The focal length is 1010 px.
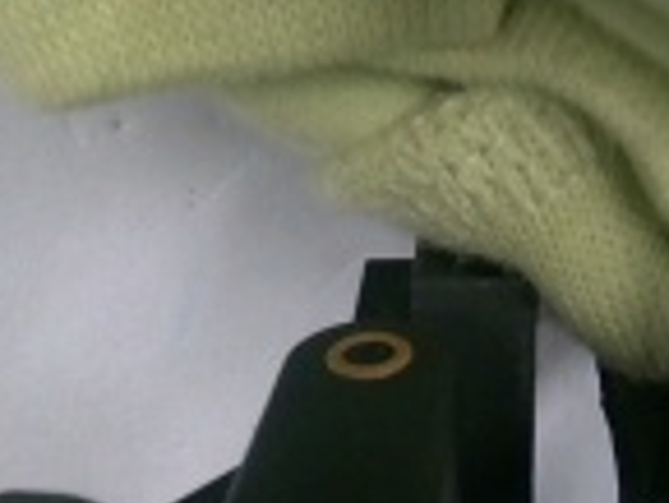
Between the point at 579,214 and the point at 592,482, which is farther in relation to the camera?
the point at 592,482

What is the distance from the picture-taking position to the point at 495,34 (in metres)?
0.070

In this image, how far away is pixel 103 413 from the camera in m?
0.109

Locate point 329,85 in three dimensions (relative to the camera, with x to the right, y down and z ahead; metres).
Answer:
(0.000, -0.012, 0.075)

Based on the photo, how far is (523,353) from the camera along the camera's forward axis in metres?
0.083

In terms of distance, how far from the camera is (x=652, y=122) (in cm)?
6.9

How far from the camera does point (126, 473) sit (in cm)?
11.1

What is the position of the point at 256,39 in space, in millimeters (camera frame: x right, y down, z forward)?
(-5, -14, 69)

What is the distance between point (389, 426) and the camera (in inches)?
2.79

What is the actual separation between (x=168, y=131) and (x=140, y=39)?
0.108ft

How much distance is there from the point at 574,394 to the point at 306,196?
36mm

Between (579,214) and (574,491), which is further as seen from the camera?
(574,491)

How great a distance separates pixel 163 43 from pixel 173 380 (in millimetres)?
48

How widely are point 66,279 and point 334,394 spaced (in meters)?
0.040

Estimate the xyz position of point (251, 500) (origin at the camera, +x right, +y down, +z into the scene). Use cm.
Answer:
(-0.5, 1.6, 6.5)

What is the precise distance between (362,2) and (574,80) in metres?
0.016

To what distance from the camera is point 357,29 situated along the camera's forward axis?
6.9 centimetres

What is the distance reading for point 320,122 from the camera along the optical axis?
0.077m

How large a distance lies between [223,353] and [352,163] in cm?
3.7

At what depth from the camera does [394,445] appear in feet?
0.225
